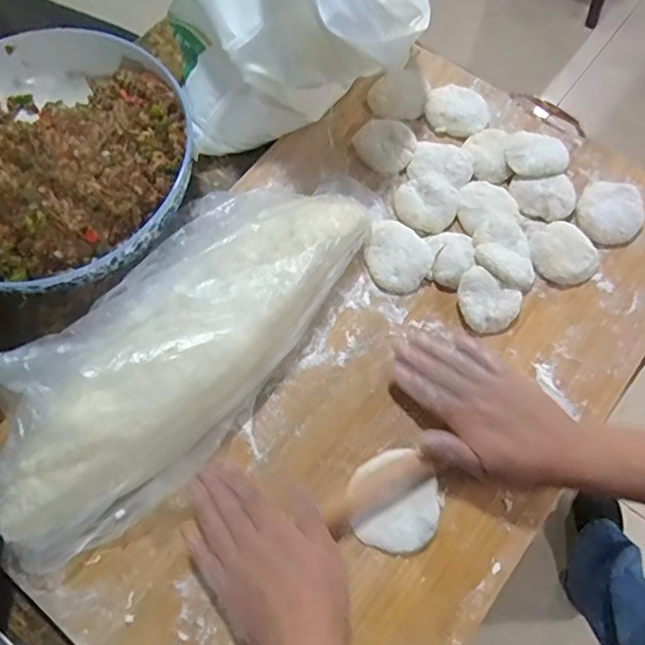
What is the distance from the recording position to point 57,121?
0.499 m

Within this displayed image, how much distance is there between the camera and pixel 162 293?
452mm

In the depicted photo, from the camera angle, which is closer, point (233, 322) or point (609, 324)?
point (233, 322)

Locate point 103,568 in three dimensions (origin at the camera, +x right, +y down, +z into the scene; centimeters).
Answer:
(-18.9, 21.2, 46.5)

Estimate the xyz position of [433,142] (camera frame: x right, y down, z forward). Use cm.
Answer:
(12.3, -19.9, 59.7)

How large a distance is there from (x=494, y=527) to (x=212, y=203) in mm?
400

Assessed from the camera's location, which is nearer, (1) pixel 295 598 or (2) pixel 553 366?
(1) pixel 295 598

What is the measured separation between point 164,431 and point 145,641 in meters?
0.172

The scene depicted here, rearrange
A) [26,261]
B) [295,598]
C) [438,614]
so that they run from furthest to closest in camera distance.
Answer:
[26,261] > [438,614] > [295,598]

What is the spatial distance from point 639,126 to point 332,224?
1.377 meters

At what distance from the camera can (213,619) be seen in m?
0.451

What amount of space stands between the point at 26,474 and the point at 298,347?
0.828 feet

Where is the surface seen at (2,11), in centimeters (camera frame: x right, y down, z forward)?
(-40.6, -39.6, 68.6)

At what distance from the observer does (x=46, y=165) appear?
0.491m

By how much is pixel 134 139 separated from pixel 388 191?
262mm

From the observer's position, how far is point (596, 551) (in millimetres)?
1036

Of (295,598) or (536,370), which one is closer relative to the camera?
(295,598)

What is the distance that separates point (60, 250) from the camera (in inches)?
19.53

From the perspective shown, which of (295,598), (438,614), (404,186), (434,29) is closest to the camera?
(295,598)

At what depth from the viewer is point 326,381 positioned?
0.514 meters

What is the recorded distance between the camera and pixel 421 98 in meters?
0.619

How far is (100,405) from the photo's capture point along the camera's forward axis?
419mm

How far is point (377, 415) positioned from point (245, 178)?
0.290 m
